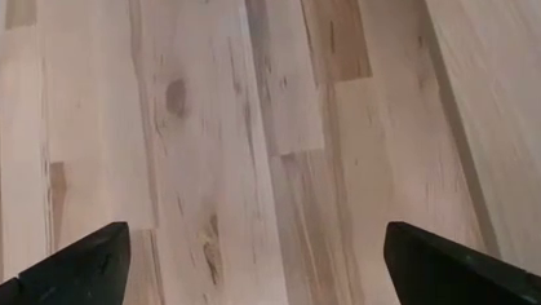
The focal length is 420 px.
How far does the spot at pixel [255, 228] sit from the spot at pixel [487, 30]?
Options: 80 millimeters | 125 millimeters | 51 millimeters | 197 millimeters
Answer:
197 millimeters
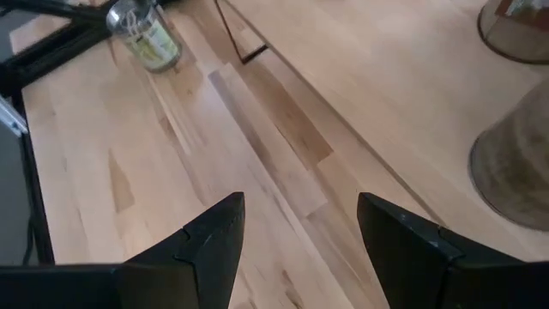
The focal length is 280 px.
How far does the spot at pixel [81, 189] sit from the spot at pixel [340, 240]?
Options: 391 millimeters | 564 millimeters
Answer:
391 millimeters
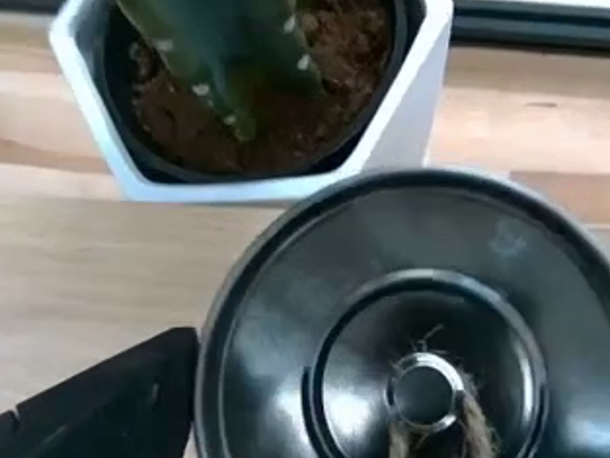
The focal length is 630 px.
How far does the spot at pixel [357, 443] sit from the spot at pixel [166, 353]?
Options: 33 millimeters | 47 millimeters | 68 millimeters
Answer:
33 millimeters
